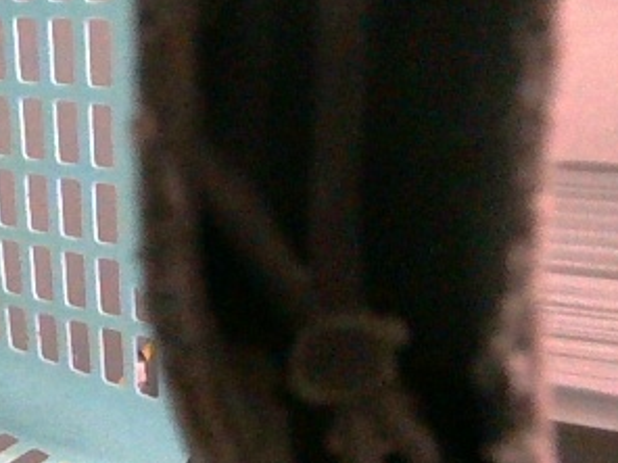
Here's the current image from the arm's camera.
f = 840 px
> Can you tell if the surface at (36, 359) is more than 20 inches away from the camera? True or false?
false
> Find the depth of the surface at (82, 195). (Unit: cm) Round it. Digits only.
27
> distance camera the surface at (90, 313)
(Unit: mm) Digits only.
283
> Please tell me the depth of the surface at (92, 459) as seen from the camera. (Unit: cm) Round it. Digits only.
29
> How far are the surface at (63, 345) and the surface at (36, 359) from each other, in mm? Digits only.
15
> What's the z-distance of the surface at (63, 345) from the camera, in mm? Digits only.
291
